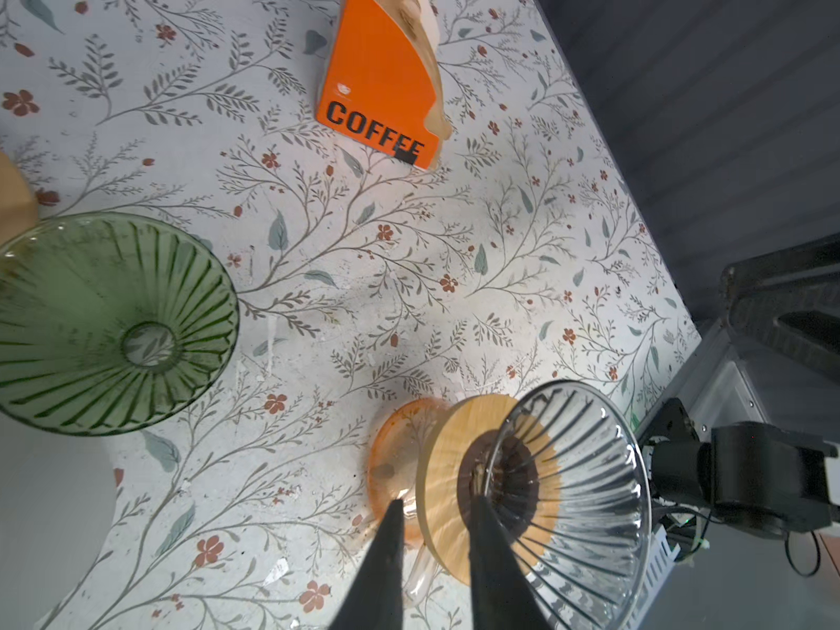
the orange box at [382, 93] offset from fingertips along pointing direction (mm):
270
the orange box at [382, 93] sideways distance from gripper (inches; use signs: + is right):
-1.6
